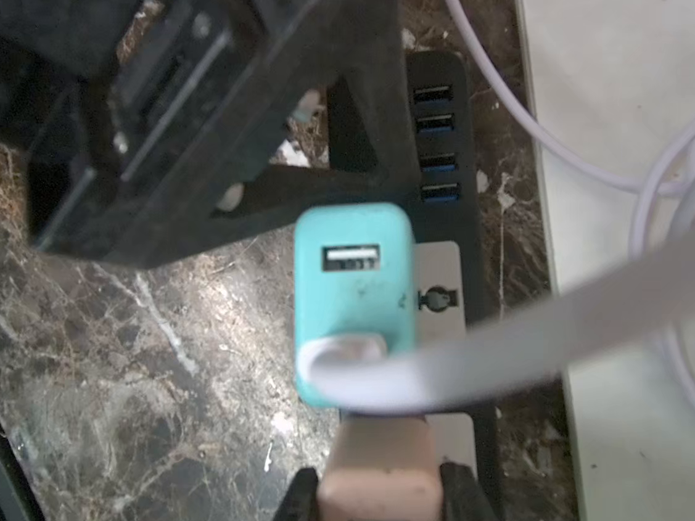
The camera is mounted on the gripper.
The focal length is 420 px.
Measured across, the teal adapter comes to 2.6 cm.
